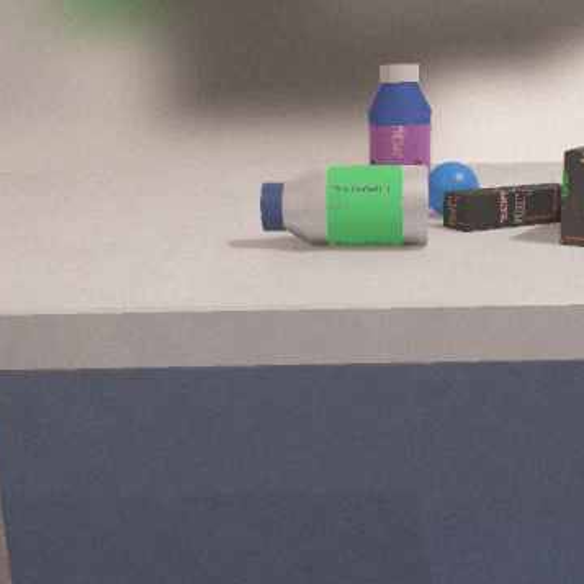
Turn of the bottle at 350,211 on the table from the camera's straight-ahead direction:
82 deg
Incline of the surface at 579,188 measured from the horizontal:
90 deg
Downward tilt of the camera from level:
14 deg
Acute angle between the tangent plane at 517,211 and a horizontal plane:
90 deg
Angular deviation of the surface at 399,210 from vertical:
2 deg
